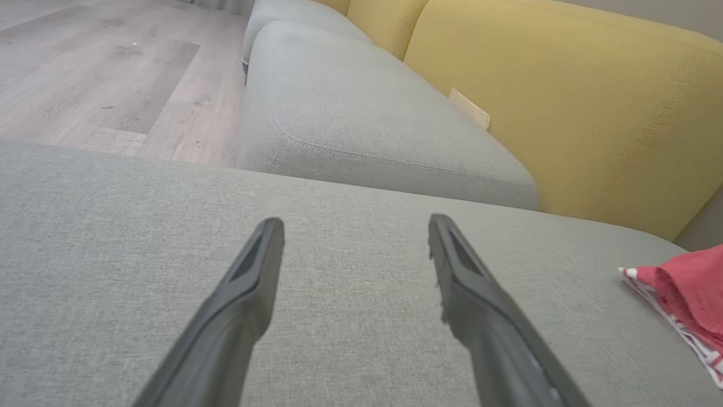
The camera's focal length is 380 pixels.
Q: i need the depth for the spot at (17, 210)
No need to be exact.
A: The depth is 23 cm.
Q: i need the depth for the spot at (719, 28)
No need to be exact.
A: The depth is 78 cm.
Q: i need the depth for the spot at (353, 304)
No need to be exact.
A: The depth is 25 cm.
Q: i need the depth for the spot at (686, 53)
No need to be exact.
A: The depth is 61 cm.
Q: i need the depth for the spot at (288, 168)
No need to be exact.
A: The depth is 57 cm.
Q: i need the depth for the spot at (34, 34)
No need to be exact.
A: The depth is 148 cm.
